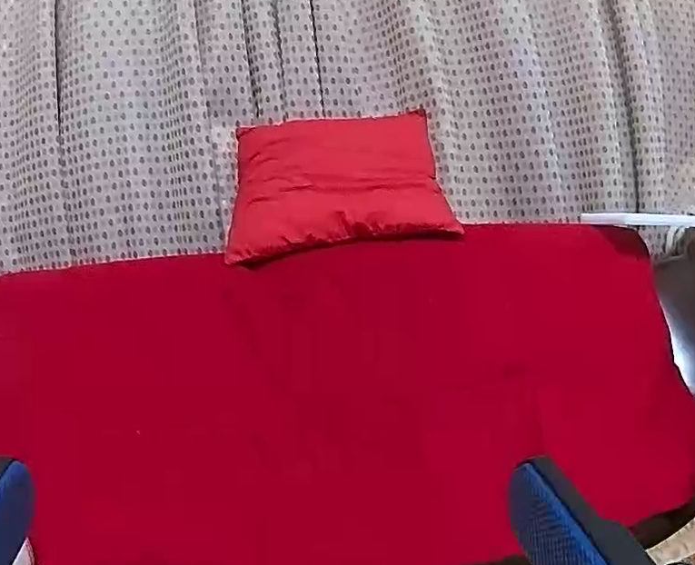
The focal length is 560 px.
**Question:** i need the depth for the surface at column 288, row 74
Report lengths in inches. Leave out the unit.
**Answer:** 47.2

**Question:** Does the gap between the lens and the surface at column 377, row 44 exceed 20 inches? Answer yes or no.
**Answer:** yes

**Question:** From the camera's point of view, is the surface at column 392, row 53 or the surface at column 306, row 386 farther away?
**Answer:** surface at column 392, row 53

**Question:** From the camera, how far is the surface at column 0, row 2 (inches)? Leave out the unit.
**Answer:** 40.5

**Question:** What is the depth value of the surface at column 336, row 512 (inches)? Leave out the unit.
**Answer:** 29.6

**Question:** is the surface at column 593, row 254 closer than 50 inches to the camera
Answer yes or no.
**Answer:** yes

